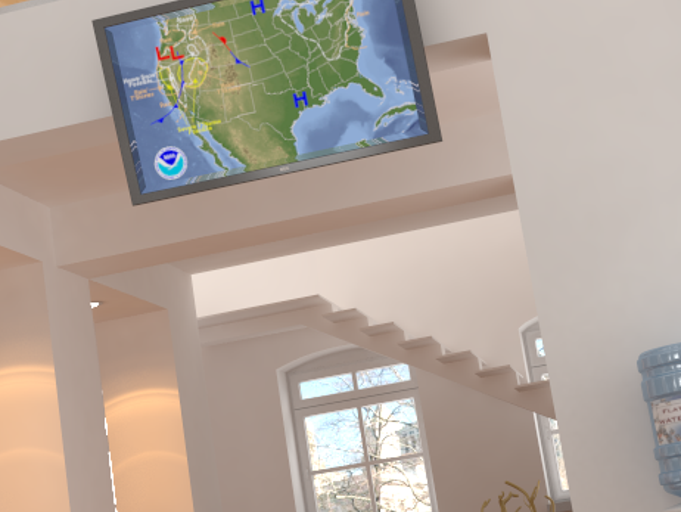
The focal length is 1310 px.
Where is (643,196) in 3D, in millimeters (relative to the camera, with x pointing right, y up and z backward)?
(1245, 242, -5335)

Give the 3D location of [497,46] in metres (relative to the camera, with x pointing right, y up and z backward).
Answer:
(0.67, 0.89, -5.59)

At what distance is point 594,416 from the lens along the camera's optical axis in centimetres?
522

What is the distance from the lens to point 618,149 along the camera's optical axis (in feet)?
17.7

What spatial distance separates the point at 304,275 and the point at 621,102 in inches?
280

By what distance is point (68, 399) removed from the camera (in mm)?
8346

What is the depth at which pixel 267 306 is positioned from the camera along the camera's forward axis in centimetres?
1117

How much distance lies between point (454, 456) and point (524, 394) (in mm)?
1084

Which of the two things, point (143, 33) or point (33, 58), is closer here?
point (143, 33)

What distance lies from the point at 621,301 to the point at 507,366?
5381 mm

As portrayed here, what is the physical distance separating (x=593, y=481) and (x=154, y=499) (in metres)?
5.75

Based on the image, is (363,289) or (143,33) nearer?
(143,33)

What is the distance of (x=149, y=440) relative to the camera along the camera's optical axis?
10.4 m

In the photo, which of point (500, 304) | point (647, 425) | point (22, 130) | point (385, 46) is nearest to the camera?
point (647, 425)

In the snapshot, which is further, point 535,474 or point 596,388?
point 535,474

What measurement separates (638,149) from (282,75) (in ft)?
5.04

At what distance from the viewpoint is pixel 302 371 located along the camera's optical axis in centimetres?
1252

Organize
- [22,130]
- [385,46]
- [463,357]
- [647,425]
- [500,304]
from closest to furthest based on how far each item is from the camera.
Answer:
1. [647,425]
2. [385,46]
3. [22,130]
4. [463,357]
5. [500,304]

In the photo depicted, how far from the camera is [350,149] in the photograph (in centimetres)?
559

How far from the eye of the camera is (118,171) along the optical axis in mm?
8121

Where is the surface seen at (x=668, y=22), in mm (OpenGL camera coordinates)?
(1370, 972, -5437)

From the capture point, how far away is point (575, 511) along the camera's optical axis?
5.18 m

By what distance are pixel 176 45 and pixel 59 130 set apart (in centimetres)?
75
